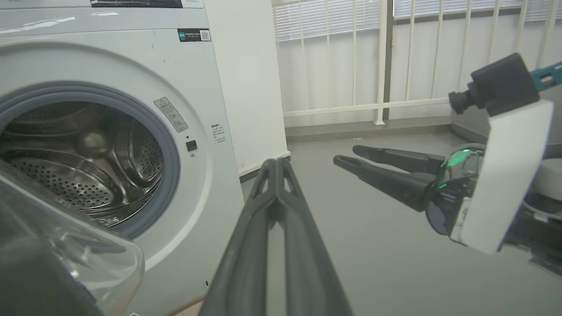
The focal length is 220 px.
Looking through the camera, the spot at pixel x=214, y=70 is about 0.5 m away.
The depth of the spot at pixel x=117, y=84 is 0.4 m.
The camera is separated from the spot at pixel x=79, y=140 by 0.7 m.
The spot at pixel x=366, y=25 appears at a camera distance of 1.7 m.
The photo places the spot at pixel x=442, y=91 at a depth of 1.8 m.
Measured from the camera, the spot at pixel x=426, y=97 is 1.9 m away.
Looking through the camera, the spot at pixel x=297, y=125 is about 2.1 m away.
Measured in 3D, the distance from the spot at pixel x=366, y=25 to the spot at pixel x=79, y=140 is 2.0 m.
